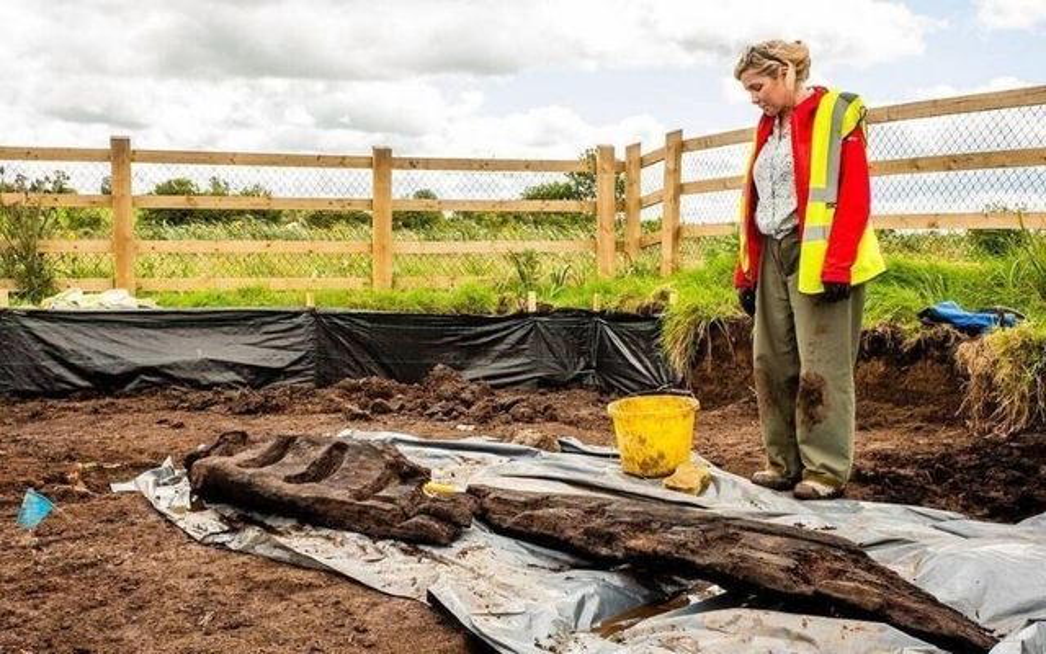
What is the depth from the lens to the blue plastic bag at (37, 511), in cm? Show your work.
Opposite edges: (42, 493), (26, 529)
Actual size parallel to the image plane ≈ 16.1 cm
Apparent size = √((42 - 26)² + (529 - 493)²) = 39 px
Focal length ≈ 1020 px
Depth = focal length · actual size / apparent size = 1020 · 16.1 / 39 = 421.1 cm
